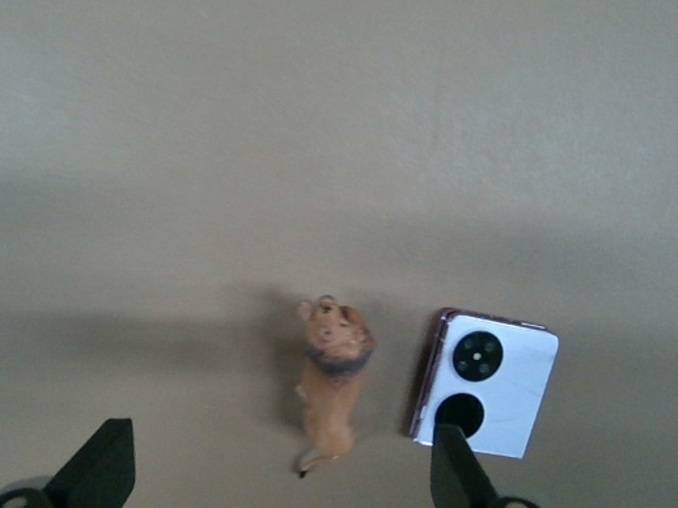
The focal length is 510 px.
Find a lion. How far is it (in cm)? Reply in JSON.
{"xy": [342, 344], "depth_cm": 23.4}
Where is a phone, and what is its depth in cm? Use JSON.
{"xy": [490, 362], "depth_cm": 30.4}
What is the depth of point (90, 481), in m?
0.124
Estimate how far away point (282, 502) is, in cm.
31.8
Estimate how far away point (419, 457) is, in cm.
32.4
